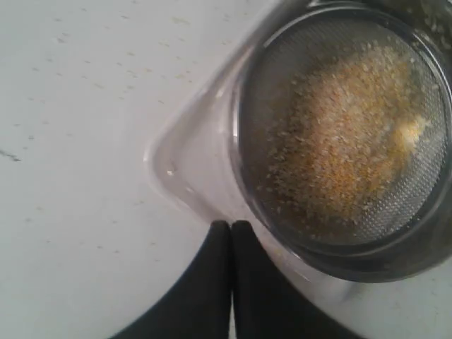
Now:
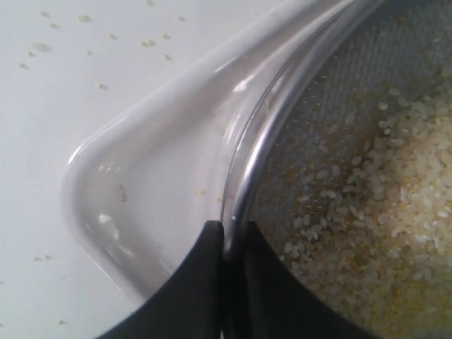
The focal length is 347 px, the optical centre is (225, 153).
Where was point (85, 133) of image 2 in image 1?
[148, 134]
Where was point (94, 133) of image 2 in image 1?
[152, 133]
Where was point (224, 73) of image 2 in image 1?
[211, 89]
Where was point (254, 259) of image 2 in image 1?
on the gripper
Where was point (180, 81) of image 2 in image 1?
[190, 97]
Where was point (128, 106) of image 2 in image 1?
[167, 116]
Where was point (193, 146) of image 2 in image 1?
[204, 130]
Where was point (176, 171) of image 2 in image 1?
[198, 146]
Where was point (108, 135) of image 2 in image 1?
[160, 133]
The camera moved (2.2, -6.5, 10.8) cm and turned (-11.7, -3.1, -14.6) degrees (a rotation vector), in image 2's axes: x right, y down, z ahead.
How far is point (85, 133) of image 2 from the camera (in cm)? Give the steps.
In image 1: (148, 134)
Lens distortion: small
Without the rotation = (148, 134) rotated by (11.7, 3.1, 14.6) degrees = (181, 45)
Shift in x = 181 - 85 = 96 px
Pixels from centre = 181 - 225 = -44 px
Depth = (focal length * move right - pixels from centre * move ahead) / shift = (347 * 2.2 - (-44) * 10.8) / 96 = (763.4 - (-475.2)) / 96 = 1238.6 / 96 = 12.9 cm
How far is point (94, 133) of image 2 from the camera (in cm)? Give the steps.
In image 1: (152, 133)
Lens distortion: small
Without the rotation = (152, 133) rotated by (11.7, 3.1, 14.6) degrees = (186, 45)
Shift in x = 186 - 94 = 92 px
Pixels from centre = 186 - 225 = -39 px
Depth = (focal length * move right - pixels from centre * move ahead) / shift = (347 * 2.2 - (-39) * 10.8) / 92 = (763.4 - (-421.2)) / 92 = 1184.6 / 92 = 12.9 cm
